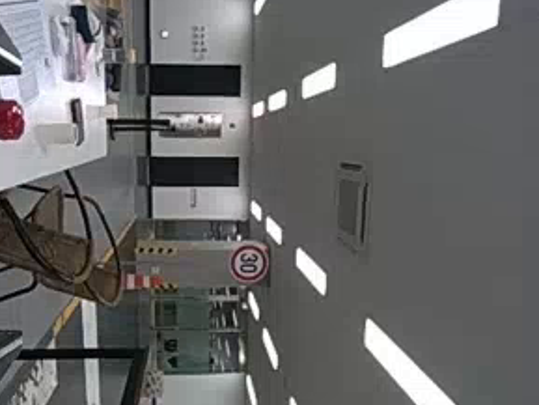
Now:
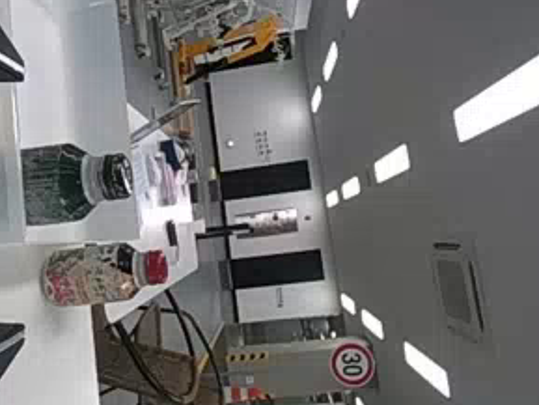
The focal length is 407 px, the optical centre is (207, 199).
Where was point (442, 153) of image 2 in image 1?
[366, 77]
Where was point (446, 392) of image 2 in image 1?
[323, 291]
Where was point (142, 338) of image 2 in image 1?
[40, 220]
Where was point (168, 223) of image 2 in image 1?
[73, 100]
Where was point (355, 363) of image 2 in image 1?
[251, 262]
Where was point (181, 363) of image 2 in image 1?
[77, 245]
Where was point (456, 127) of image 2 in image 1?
[383, 52]
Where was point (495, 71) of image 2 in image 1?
[431, 0]
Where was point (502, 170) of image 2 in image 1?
[413, 101]
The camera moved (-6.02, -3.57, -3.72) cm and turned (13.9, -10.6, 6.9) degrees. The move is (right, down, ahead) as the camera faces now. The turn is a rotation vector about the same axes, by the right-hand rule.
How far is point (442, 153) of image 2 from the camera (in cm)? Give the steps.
Match in image 1: (366, 77)
Lens distortion: small
With the camera's turn undone = (366, 77) rotated by (-13.9, 10.6, -6.9) degrees = (439, 150)
Shift in x = 439 - 442 = -3 px, too small to triangulate
Depth: about 342.9 cm
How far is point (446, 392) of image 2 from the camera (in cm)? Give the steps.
Match in image 1: (323, 291)
Lens distortion: small
With the camera's turn undone = (323, 291) rotated by (-13.9, 10.6, -6.9) degrees = (445, 393)
Shift in x = 445 - 446 = -1 px, too small to triangulate
Depth: about 388.3 cm
